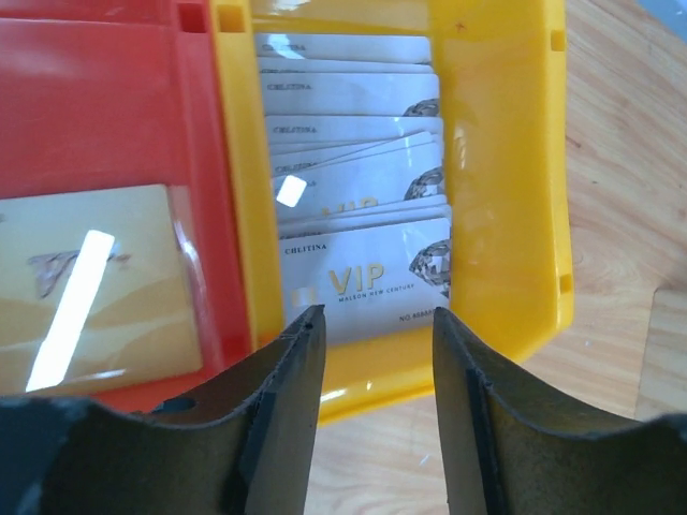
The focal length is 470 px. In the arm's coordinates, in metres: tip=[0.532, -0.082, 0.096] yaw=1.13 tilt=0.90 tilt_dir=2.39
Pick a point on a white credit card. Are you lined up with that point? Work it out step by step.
White credit card: pixel (371, 273)
Where the gripper would land, going straight down: (325, 293)
Error right in the picture ≈ 0.023 m
Error up in the picture ≈ 0.008 m
Picture right, in the arm's axes = (cos(yaw), sin(yaw)) = (cos(1.13), sin(1.13)) = (0.427, 0.904)
Picture up, in the arm's axes = (-sin(yaw), cos(yaw)) = (-0.904, 0.427)
Move = error right · picture right + error up · picture up = 0.023 · (0.427, 0.904) + 0.008 · (-0.904, 0.427) = (0.003, 0.024) m
New position = tip + move = (0.532, -0.082) + (0.003, 0.024) = (0.535, -0.058) m
Length of the move = √(0.003² + 0.024²) = 0.024 m
Lined up (within 0.02 m)? 0.024 ≥ 0.02, so no
